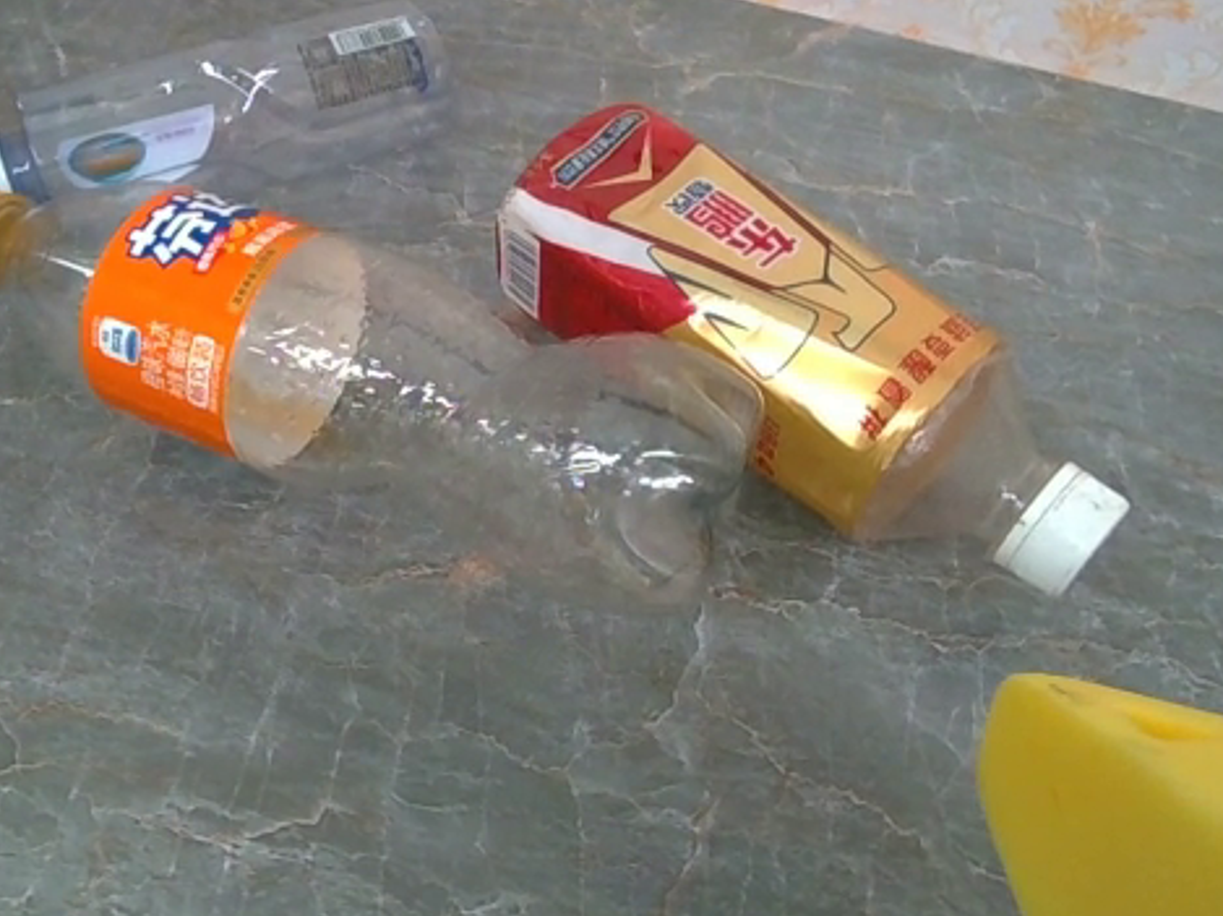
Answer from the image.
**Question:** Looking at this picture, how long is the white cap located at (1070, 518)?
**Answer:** about 3.0 cm

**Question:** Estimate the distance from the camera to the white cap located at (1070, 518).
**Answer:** about 23.6 cm

